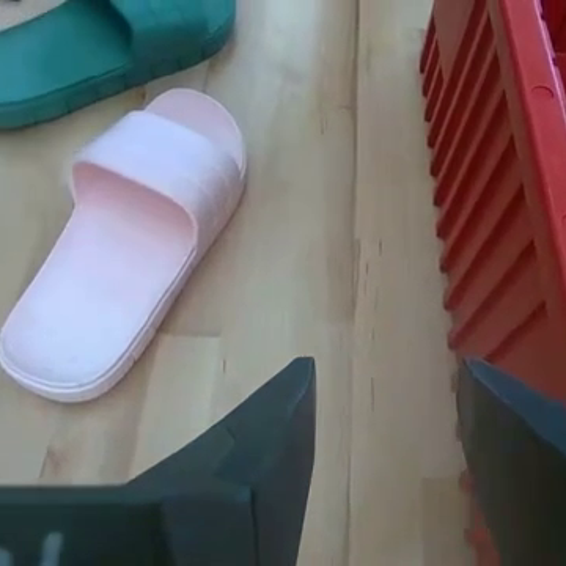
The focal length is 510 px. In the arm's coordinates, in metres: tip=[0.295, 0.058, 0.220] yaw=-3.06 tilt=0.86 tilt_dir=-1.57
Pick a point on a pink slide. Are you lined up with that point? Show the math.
Pink slide: at (158, 172)
Where the gripper would land, going straight down: (325, 498)
Offset right in the picture ≈ -0.118 m
Offset up in the picture ≈ 0.187 m
Picture right, in the arm's axes = (cos(yaw), sin(yaw)) = (cos(-3.06), sin(-3.06)) = (-0.997, -0.082)
Picture up, in the arm's axes = (-sin(yaw), cos(yaw)) = (0.082, -0.997)
Move = offset right × picture right + offset up × picture up = -0.118 × (-0.997, -0.082) + 0.187 × (0.082, -0.997) = (0.133, -0.177) m
New position = tip + move = (0.295, 0.058) + (0.133, -0.177) = (0.428, -0.119) m
Length of the move = √(0.133² + (-0.177)²) = 0.221 m
Lined up (within 0.02 m)? 0.221 ≥ 0.02, so no
